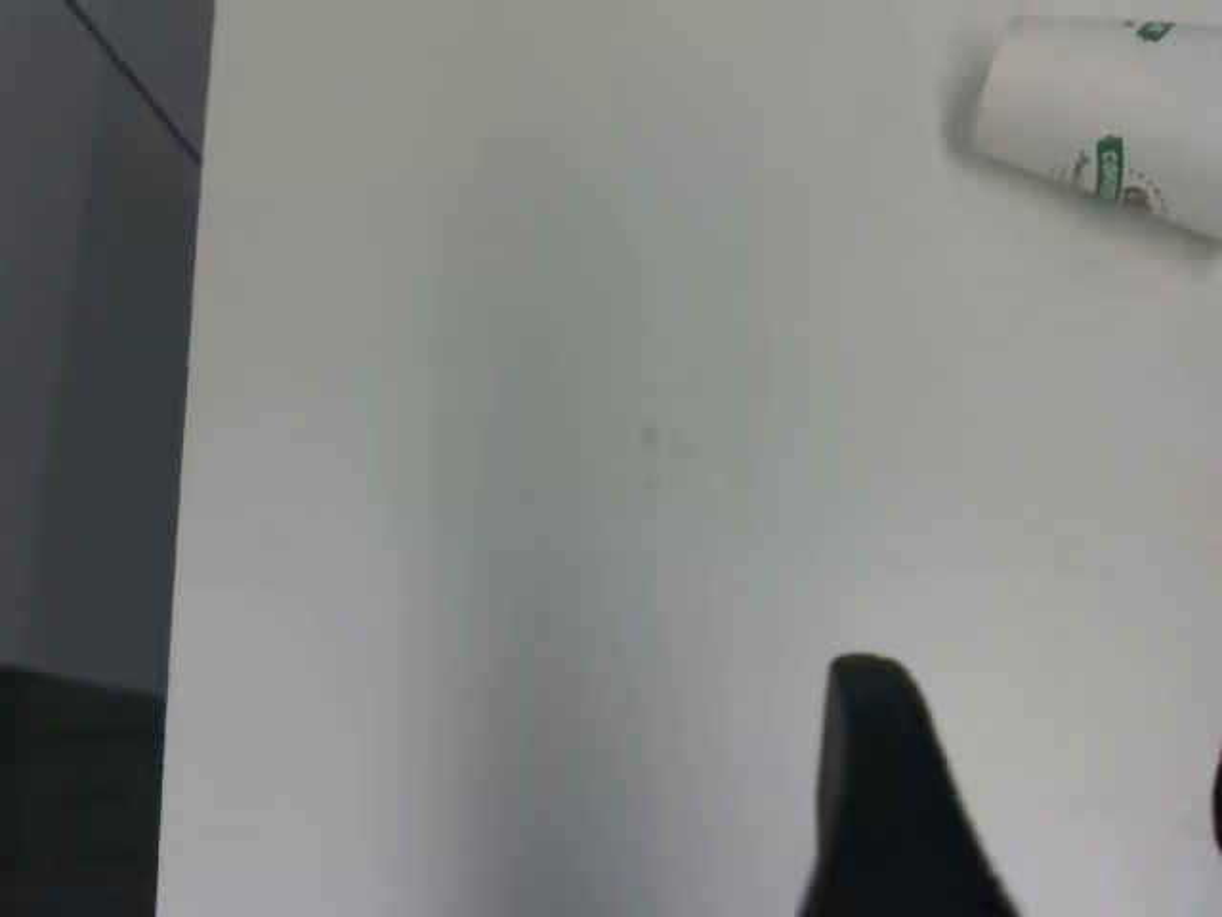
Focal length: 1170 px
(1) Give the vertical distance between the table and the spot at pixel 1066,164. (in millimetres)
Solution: 38
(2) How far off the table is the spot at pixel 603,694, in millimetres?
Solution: 0
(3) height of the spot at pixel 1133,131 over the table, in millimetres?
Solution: 76
